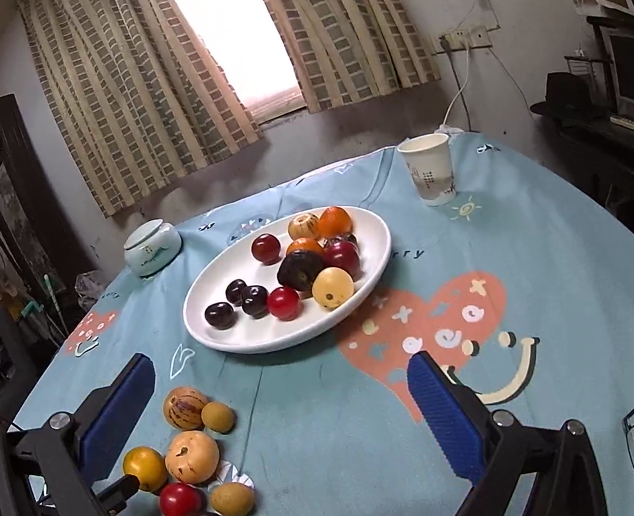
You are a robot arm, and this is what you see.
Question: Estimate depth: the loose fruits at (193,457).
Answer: About 0.170 metres

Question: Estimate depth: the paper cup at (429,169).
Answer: About 0.358 metres

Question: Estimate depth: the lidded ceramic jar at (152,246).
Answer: About 0.557 metres

